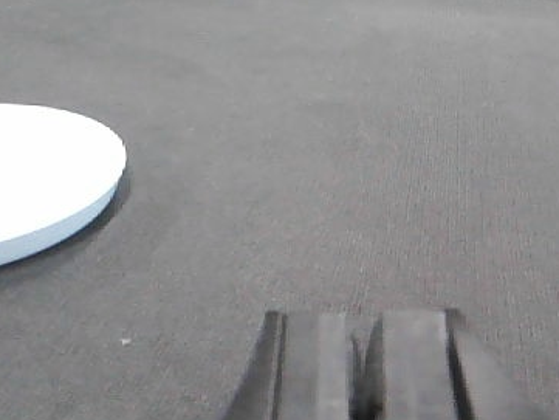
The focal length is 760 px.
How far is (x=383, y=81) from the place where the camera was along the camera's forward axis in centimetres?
64.5

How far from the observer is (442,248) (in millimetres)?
409

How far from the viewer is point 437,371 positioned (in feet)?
0.325

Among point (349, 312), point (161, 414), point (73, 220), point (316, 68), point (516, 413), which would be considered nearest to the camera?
point (516, 413)

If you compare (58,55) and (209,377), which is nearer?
(209,377)

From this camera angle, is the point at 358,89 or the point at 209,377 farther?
the point at 358,89

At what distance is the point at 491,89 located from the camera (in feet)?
2.085

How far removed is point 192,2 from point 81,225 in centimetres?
50.7

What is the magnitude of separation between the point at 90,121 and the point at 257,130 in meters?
0.113

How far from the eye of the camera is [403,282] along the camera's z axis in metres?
0.381

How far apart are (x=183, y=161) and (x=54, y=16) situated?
15.37 inches

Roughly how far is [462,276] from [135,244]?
17.1 centimetres

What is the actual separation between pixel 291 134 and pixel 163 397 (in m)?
0.268

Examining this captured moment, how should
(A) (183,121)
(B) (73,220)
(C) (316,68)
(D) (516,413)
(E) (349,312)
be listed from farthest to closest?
(C) (316,68) > (A) (183,121) > (B) (73,220) > (E) (349,312) > (D) (516,413)

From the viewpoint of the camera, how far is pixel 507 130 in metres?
0.556

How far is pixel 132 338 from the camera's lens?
34.3cm

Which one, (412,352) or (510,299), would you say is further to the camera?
(510,299)

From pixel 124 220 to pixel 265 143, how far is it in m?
0.130

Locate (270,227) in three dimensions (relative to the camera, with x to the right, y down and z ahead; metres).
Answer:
(-0.005, 0.009, 0.427)

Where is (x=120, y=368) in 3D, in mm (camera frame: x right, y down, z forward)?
(-64, 64, 326)

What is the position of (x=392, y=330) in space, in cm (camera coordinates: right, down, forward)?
(1.6, 1.7, 10.6)

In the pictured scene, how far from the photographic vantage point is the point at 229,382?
318 millimetres

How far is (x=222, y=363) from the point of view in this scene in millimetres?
328
